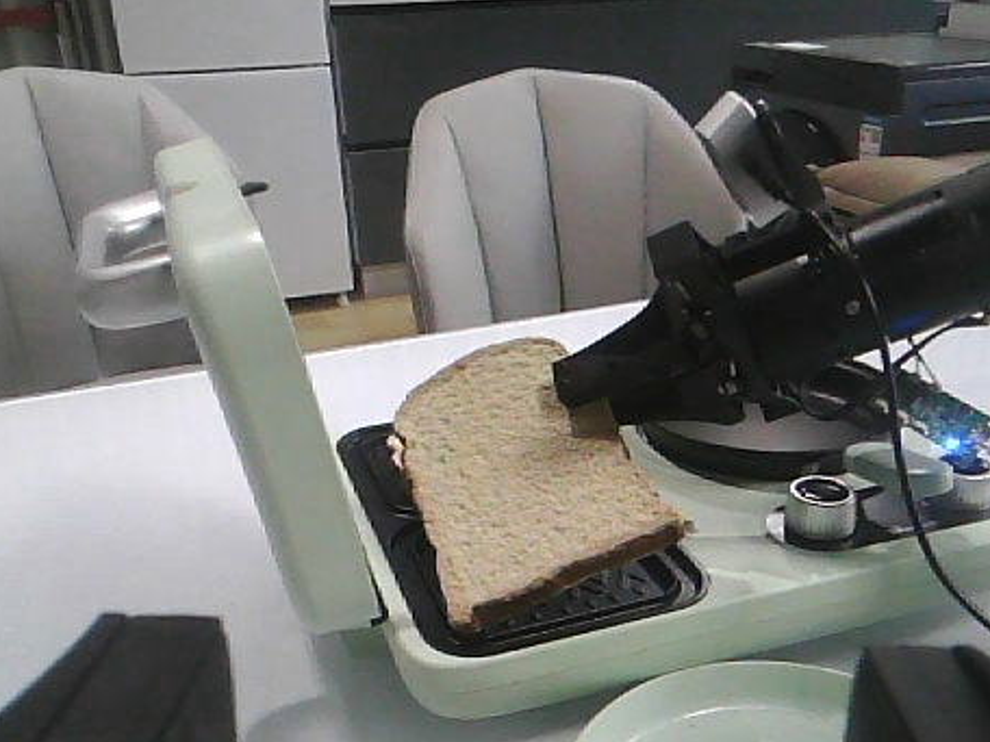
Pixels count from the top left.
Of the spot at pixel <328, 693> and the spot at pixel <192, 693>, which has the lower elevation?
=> The spot at pixel <328, 693>
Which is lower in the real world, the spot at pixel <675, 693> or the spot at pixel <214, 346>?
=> The spot at pixel <675, 693>
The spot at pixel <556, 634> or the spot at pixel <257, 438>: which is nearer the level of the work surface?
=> The spot at pixel <556, 634>
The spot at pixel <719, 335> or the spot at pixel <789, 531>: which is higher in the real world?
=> The spot at pixel <719, 335>
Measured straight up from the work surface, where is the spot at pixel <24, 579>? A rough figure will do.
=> 0 centimetres
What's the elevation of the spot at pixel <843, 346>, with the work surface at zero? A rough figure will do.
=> 17 centimetres
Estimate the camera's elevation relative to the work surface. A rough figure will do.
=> 33 centimetres
